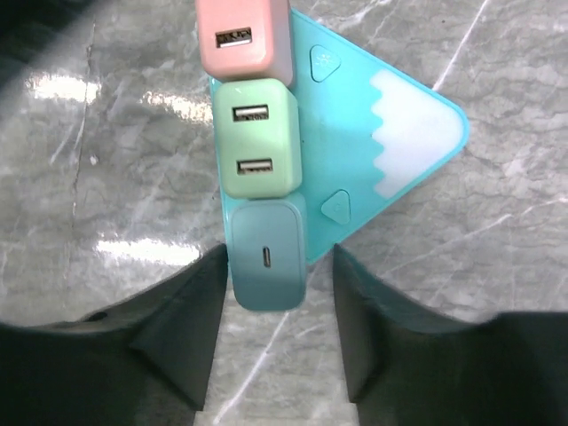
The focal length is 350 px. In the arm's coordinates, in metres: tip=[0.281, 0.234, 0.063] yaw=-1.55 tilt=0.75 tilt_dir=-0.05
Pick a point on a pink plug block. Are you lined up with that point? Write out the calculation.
Pink plug block: at (245, 37)
Going straight down, the gripper lands at: (278, 254)
Offset right in the image ≈ -0.010 m
Offset up in the image ≈ 0.079 m
Image right, in the arm's axes = (cos(yaw), sin(yaw)) = (cos(-1.55), sin(-1.55)) = (0.021, -1.000)
Image up, in the arm's axes = (-sin(yaw), cos(yaw)) = (1.000, 0.021)
Move = offset right × image right + offset up × image up = -0.010 × (0.021, -1.000) + 0.079 × (1.000, 0.021) = (0.079, 0.012) m
New position = tip + move = (0.281, 0.234) + (0.079, 0.012) = (0.360, 0.246) m
Distance to move = √(0.079² + 0.012²) = 0.080 m
Lined up (within 0.02 m)? 0.080 ≥ 0.02, so no
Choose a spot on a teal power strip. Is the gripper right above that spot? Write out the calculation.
Teal power strip: at (377, 132)
Going straight down, the gripper lands at: (278, 254)
Offset right in the image ≈ 0.044 m
Offset up in the image ≈ 0.052 m
Image right, in the arm's axes = (cos(yaw), sin(yaw)) = (cos(-1.55), sin(-1.55)) = (0.021, -1.000)
Image up, in the arm's axes = (-sin(yaw), cos(yaw)) = (1.000, 0.021)
Move = offset right × image right + offset up × image up = 0.044 × (0.021, -1.000) + 0.052 × (1.000, 0.021) = (0.053, -0.043) m
New position = tip + move = (0.281, 0.234) + (0.053, -0.043) = (0.334, 0.191) m
Distance to move = √(0.053² + (-0.043)²) = 0.068 m
Lined up (within 0.02 m)? 0.068 ≥ 0.02, so no
